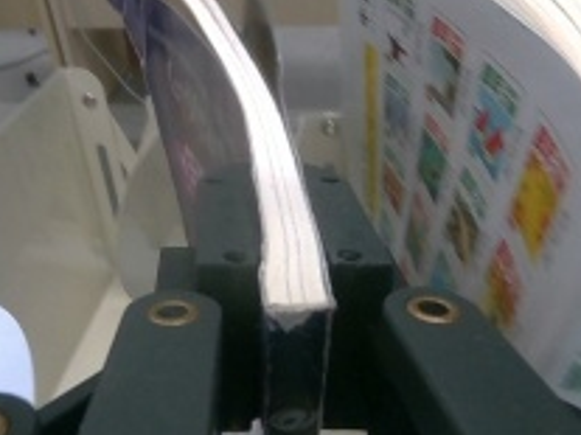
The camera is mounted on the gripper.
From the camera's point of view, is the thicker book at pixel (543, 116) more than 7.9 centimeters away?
Yes.

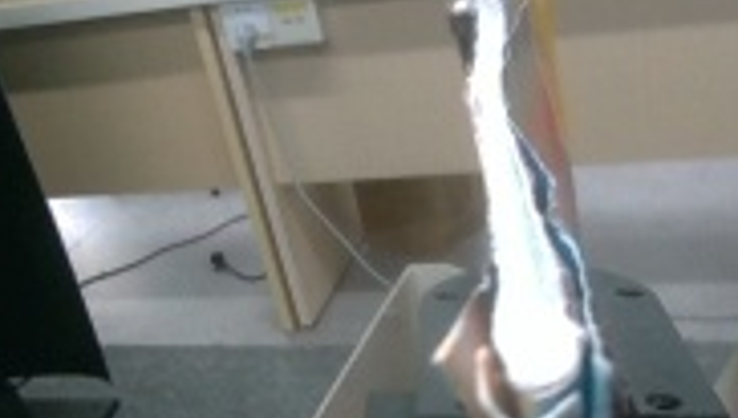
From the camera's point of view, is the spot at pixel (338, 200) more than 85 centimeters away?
Yes.

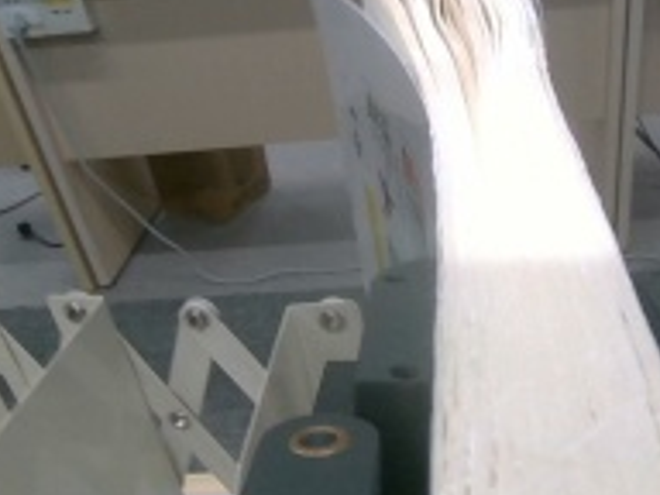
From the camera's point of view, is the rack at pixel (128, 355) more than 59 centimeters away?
No.

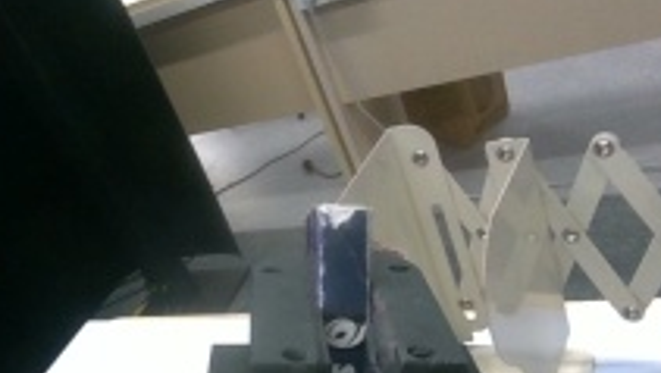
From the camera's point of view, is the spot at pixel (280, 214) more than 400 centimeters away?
No.

